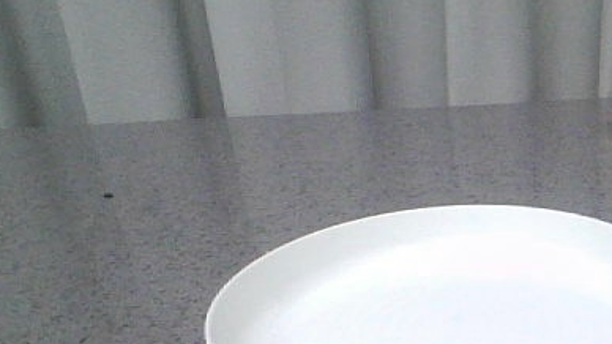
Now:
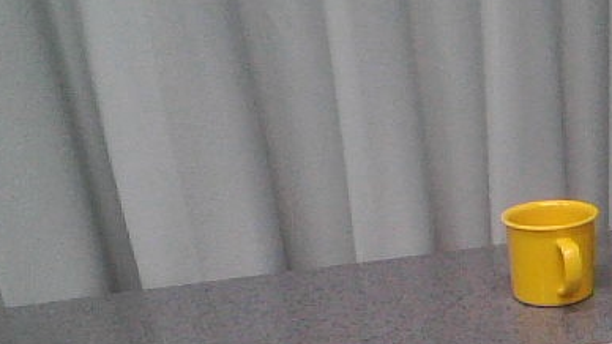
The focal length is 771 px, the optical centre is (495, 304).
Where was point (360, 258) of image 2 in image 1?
[453, 102]
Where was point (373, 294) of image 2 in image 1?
[464, 131]
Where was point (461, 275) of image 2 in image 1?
[562, 120]
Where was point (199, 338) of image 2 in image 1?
[279, 156]
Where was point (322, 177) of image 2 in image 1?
[419, 6]
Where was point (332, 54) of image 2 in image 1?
out of view
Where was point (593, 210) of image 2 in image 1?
out of view
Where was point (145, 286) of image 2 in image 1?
[229, 114]
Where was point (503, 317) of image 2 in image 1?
[609, 155]
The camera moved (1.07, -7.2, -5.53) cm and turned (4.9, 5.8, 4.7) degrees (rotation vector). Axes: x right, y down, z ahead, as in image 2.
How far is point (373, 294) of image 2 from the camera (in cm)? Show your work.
In image 1: (464, 131)
Lens distortion: small
Corrected for the turn = (464, 131) rotated by (-4.9, -5.8, -4.7) degrees = (375, 204)
Disparity in y = 204 - 294 = -90 px
Pixels from centre = 204 - 304 = -100 px
Depth = (focal length * move down - pixels from centre * move ahead) / disparity = (771 * (-7.2) - (-100) * (-5.53)) / (-90) = (-5551.2 - 553) / (-90) = -6104.2 / (-90) = 67.8 cm
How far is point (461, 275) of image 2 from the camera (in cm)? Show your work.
In image 1: (562, 120)
Lens distortion: small
Corrected for the turn = (562, 120) rotated by (-4.9, -5.8, -4.7) degrees = (471, 187)
Disparity in y = 187 - 275 = -88 px
Pixels from centre = 187 - 304 = -117 px
Depth = (focal length * move down - pixels from centre * move ahead) / disparity = (771 * (-7.2) - (-117) * (-5.53)) / (-88) = (-5551.2 - 647.01) / (-88) = -6198.21 / (-88) = 70.4 cm
